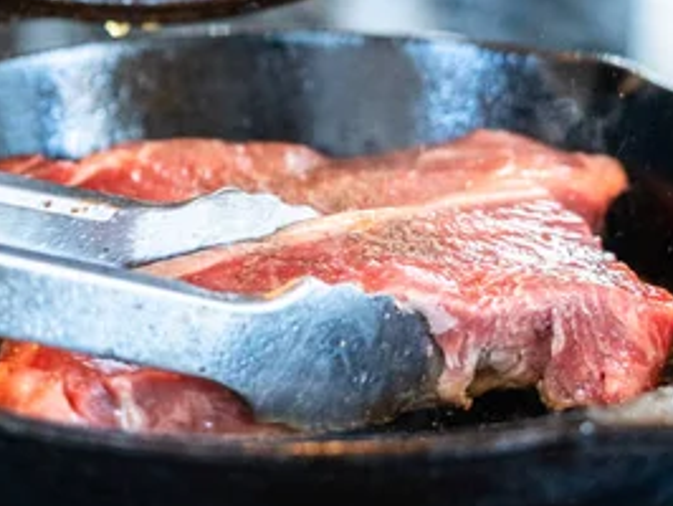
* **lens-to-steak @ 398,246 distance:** 90.3 centimeters
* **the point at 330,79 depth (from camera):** 107.5 centimeters
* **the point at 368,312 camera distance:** 83.5 centimeters
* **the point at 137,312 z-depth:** 78.2 centimeters
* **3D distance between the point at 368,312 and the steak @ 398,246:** 7.1 centimeters
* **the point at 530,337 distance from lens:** 88.1 centimeters
